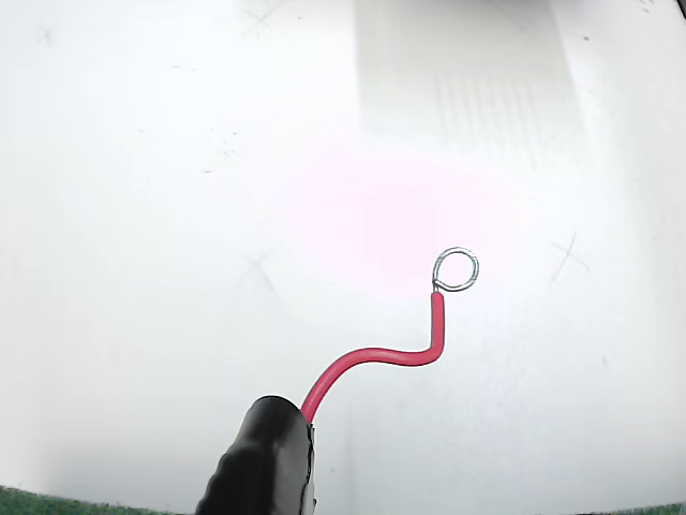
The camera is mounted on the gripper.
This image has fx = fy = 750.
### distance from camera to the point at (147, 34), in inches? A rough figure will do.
12 inches

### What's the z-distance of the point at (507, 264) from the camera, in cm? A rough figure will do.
25 centimeters

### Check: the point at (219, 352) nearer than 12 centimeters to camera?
no

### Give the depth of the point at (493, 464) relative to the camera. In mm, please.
222 millimeters

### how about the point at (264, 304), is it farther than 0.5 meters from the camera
no

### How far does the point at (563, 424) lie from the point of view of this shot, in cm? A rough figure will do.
23 centimeters

